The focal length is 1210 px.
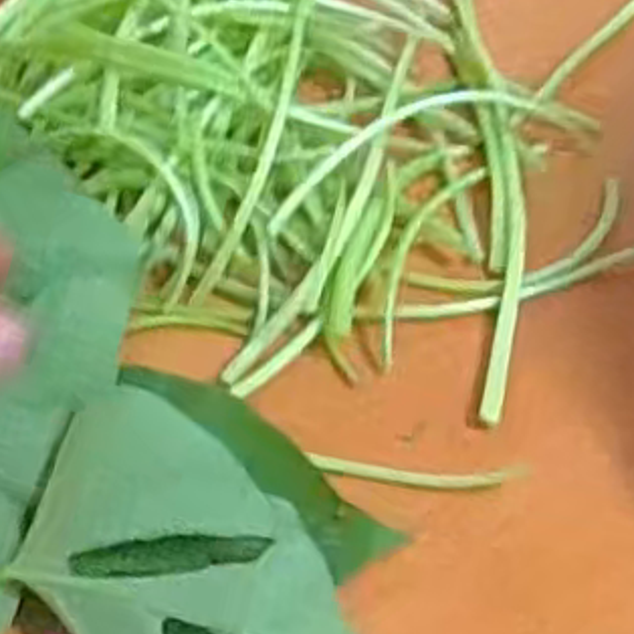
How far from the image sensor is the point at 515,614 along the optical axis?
0.282 metres

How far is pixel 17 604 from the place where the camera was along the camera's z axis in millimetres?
275

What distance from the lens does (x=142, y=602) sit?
26.1cm

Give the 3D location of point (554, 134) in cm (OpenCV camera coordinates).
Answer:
(7.2, -5.6, 37.4)

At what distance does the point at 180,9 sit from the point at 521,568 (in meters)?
0.190

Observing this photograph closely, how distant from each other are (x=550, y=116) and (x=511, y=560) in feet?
0.486

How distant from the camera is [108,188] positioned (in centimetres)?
34.3

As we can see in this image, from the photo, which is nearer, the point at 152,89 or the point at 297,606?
the point at 297,606

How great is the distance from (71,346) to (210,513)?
0.055 metres

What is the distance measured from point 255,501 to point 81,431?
0.043 m

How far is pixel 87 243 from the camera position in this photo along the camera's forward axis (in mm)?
307

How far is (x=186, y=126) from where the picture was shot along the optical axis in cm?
33.7

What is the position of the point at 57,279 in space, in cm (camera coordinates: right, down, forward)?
(-6.5, -0.9, 30.0)

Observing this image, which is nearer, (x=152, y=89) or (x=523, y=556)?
(x=523, y=556)

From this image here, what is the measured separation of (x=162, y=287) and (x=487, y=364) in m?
0.092

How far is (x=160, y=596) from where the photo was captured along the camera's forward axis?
262mm

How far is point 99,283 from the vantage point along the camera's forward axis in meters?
0.303

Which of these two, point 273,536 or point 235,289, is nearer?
point 273,536

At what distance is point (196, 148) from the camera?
338mm

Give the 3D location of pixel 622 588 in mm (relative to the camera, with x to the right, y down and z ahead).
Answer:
(70, 62, 285)

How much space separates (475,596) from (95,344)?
4.24 inches
